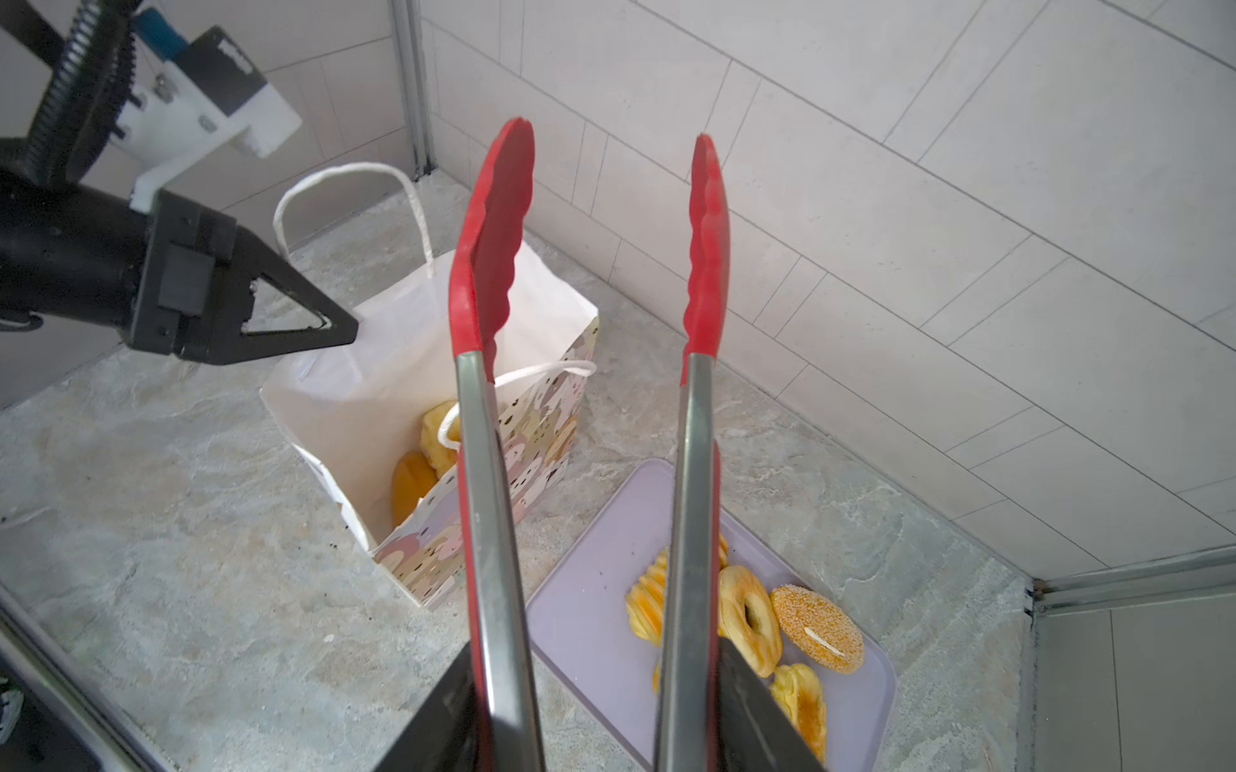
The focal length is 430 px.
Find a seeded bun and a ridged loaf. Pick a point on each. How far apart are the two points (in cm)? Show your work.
Seeded bun: pixel (815, 628), depth ≈ 47.1 cm
Ridged loaf: pixel (645, 603), depth ≈ 45.7 cm
Difference across the image ≈ 19.0 cm
Depth difference = 47.1 - 45.7 = 1.4 cm
Distance = √(difference across the image² + depth difference²) = √(19.0² + 1.4²) = 19.1 cm
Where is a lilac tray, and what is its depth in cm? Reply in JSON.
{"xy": [587, 603], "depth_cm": 48.0}
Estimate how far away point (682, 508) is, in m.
0.10
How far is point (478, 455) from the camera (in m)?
0.09
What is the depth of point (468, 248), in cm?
11.8
